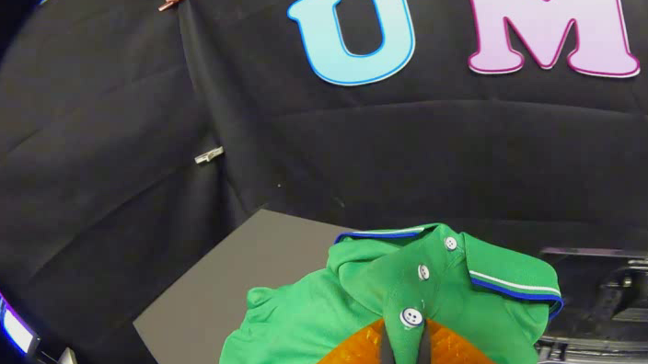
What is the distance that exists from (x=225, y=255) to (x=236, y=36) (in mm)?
905

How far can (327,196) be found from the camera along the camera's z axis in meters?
1.130

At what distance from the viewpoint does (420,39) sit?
2.014ft

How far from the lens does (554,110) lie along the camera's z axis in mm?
503

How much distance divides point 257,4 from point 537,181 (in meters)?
1.054

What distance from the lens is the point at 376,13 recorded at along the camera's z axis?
63.4 centimetres

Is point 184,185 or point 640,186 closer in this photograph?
point 640,186

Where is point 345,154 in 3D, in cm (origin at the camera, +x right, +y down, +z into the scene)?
(6.6, -9.9, 95.7)

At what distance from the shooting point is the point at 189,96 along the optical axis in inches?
46.55

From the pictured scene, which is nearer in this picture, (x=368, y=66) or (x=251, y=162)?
(x=368, y=66)

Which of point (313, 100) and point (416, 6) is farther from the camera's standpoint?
point (313, 100)

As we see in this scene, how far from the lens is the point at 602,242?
55.5cm

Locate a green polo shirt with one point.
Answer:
(294, 326)

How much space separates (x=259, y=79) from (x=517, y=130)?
2.782 feet

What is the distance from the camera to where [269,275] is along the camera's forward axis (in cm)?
39.7

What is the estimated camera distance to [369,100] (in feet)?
2.610

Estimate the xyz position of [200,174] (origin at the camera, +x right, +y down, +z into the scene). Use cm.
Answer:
(-55.4, -4.6, 125.8)

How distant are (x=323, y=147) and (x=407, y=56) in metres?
0.449
